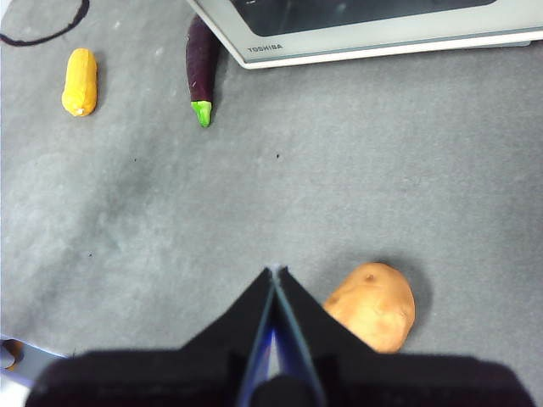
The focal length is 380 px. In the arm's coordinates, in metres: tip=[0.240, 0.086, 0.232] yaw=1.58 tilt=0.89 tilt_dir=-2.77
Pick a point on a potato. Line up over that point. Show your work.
Potato: pixel (372, 306)
Where the gripper would land: (370, 332)
Gap right in the picture ≈ 0.004 m
Gap up in the picture ≈ 0.017 m
Picture right, in the arm's axes = (cos(yaw), sin(yaw)) = (cos(1.58), sin(1.58)) = (-0.009, 1.000)
Picture up, in the arm's axes = (-sin(yaw), cos(yaw)) = (-1.000, -0.009)
Move = gap right × picture right + gap up × picture up = 0.004 × (-0.009, 1.000) + 0.017 × (-1.000, -0.009) = (-0.017, 0.004) m
Target = tip + move = (0.240, 0.086) + (-0.017, 0.004) = (0.223, 0.090) m
Distance to move = √((-0.017)² + 0.004²) = 0.017 m
Lined up before moving (within 0.02 m)? 0.017 < 0.02, so yes
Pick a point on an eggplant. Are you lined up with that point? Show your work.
Eggplant: pixel (201, 69)
Where the gripper would land: (370, 332)
Gap right in the picture ≈ -0.174 m
Gap up in the picture ≈ 0.313 m
Picture right, in the arm's axes = (cos(yaw), sin(yaw)) = (cos(1.58), sin(1.58)) = (-0.009, 1.000)
Picture up, in the arm's axes = (-sin(yaw), cos(yaw)) = (-1.000, -0.009)
Move = gap right × picture right + gap up × picture up = -0.174 × (-0.009, 1.000) + 0.313 × (-1.000, -0.009) = (-0.311, -0.177) m
Target = tip + move = (0.240, 0.086) + (-0.311, -0.177) = (-0.071, -0.091) m
Distance to move = √((-0.311)² + (-0.177)²) = 0.358 m
Lined up (within 0.02 m)? 0.358 ≥ 0.02, so no
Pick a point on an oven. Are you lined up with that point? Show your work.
Oven: pixel (365, 35)
Where the gripper would land: (370, 332)
Gap right in the picture ≈ 0.024 m
Gap up in the picture ≈ 0.260 m
Picture right, in the arm's axes = (cos(yaw), sin(yaw)) = (cos(1.58), sin(1.58)) = (-0.009, 1.000)
Picture up, in the arm's axes = (-sin(yaw), cos(yaw)) = (-1.000, -0.009)
Move = gap right × picture right + gap up × picture up = 0.024 × (-0.009, 1.000) + 0.260 × (-1.000, -0.009) = (-0.260, 0.022) m
Target = tip + move = (0.240, 0.086) + (-0.260, 0.022) = (-0.020, 0.108) m
Distance to move = √((-0.260)² + 0.022²) = 0.261 m
Lined up (within 0.02 m)? 0.261 ≥ 0.02, so no
